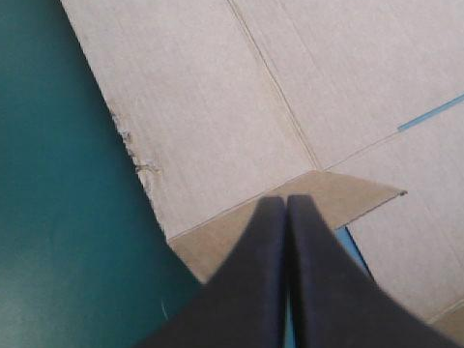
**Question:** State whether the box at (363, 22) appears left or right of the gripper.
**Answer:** Right.

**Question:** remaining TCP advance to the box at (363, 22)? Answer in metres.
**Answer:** 0.217 metres.

